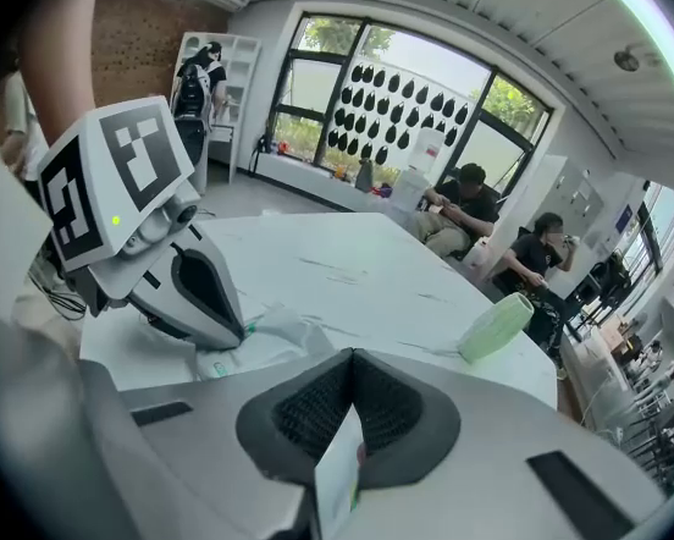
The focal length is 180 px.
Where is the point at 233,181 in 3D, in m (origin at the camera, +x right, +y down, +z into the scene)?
(-1.505, -1.245, 2.340)

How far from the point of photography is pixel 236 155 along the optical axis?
7.610 ft

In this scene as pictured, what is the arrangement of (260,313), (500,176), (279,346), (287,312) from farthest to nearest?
(500,176) → (260,313) → (287,312) → (279,346)

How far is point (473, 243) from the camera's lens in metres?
1.389

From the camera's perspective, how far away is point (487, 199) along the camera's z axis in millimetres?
1224

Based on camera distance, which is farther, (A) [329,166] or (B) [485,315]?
(A) [329,166]

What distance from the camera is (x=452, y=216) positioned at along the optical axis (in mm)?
1371

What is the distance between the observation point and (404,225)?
1.987 m

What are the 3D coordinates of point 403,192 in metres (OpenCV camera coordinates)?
(0.711, -0.842, 1.811)

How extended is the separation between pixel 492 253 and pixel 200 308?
264.5cm

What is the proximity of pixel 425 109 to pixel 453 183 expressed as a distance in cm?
121.0

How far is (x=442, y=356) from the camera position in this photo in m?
0.244

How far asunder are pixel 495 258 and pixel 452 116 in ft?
6.050

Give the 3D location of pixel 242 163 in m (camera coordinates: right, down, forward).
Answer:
(-1.506, -1.634, 2.488)

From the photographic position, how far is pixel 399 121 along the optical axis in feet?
6.034

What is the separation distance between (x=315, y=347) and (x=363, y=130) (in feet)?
8.877

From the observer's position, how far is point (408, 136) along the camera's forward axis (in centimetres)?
190.8

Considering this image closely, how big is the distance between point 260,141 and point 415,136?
2.174 m

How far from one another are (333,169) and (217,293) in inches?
109.32

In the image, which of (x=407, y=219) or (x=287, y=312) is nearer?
(x=287, y=312)

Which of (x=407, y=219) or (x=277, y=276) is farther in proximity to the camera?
(x=407, y=219)

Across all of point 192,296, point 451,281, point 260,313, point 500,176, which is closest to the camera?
point 192,296

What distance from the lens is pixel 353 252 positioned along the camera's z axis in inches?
15.10
